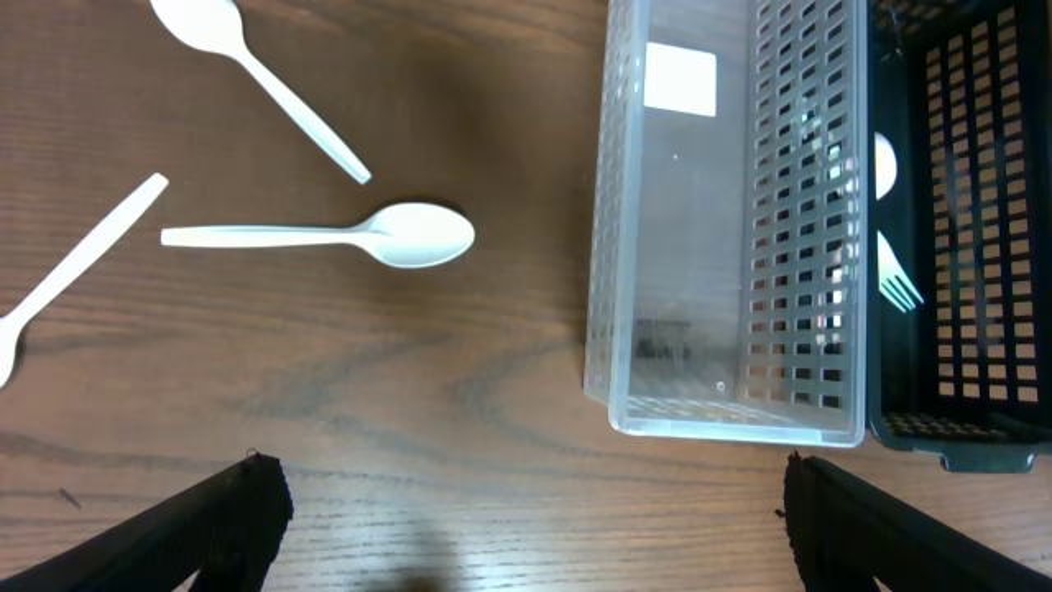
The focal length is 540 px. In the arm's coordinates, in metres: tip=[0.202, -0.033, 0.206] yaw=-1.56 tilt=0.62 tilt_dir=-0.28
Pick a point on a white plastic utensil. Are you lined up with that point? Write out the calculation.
White plastic utensil: at (115, 224)
Where the gripper would land, going straight down: (451, 404)
Error right in the picture ≈ -0.180 m
Error up in the picture ≈ 0.095 m
Picture right, in the arm's axes = (cos(yaw), sin(yaw)) = (cos(-1.56), sin(-1.56)) = (0.011, -1.000)
Picture up, in the arm's axes = (-sin(yaw), cos(yaw)) = (1.000, 0.011)
Move = error right × picture right + error up × picture up = -0.180 × (0.011, -1.000) + 0.095 × (1.000, 0.011) = (0.093, 0.181) m
New position = tip + move = (0.202, -0.033) + (0.093, 0.181) = (0.295, 0.148) m
Distance to move = √(0.093² + 0.181²) = 0.203 m
Lined up (within 0.02 m)? 0.203 ≥ 0.02, so no
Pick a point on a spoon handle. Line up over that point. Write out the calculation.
Spoon handle: at (304, 117)
Where the gripper would land, going straight down: (451, 404)
Error right in the picture ≈ -0.088 m
Error up in the picture ≈ 0.162 m
Picture right, in the arm's axes = (cos(yaw), sin(yaw)) = (cos(-1.56), sin(-1.56)) = (0.011, -1.000)
Picture up, in the arm's axes = (-sin(yaw), cos(yaw)) = (1.000, 0.011)
Move = error right × picture right + error up × picture up = -0.088 × (0.011, -1.000) + 0.162 × (1.000, 0.011) = (0.161, 0.090) m
New position = tip + move = (0.202, -0.033) + (0.161, 0.090) = (0.363, 0.057) m
Distance to move = √(0.161² + 0.090²) = 0.184 m
Lined up already (within 0.02 m)? 0.184 ≥ 0.02, so no
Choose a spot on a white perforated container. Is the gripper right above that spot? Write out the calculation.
White perforated container: at (729, 295)
Where the gripper would land, going straight down: (451, 404)
Error right in the picture ≈ 0.177 m
Error up in the picture ≈ 0.069 m
Picture right, in the arm's axes = (cos(yaw), sin(yaw)) = (cos(-1.56), sin(-1.56)) = (0.011, -1.000)
Picture up, in the arm's axes = (-sin(yaw), cos(yaw)) = (1.000, 0.011)
Move = error right × picture right + error up × picture up = 0.177 × (0.011, -1.000) + 0.069 × (1.000, 0.011) = (0.071, -0.176) m
New position = tip + move = (0.202, -0.033) + (0.071, -0.176) = (0.273, -0.209) m
Distance to move = √(0.071² + (-0.176)²) = 0.190 m
Lined up (within 0.02 m)? 0.190 ≥ 0.02, so no
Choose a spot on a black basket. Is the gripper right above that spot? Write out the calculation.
Black basket: at (959, 397)
Where the gripper would land, going straight down: (451, 404)
Error right in the picture ≈ 0.314 m
Error up in the picture ≈ 0.005 m
Picture right, in the arm's axes = (cos(yaw), sin(yaw)) = (cos(-1.56), sin(-1.56)) = (0.011, -1.000)
Picture up, in the arm's axes = (-sin(yaw), cos(yaw)) = (1.000, 0.011)
Move = error right × picture right + error up × picture up = 0.314 × (0.011, -1.000) + 0.005 × (1.000, 0.011) = (0.008, -0.314) m
New position = tip + move = (0.202, -0.033) + (0.008, -0.314) = (0.210, -0.347) m
Distance to move = √(0.008² + (-0.314)²) = 0.314 m
Lined up (within 0.02 m)? 0.314 ≥ 0.02, so no
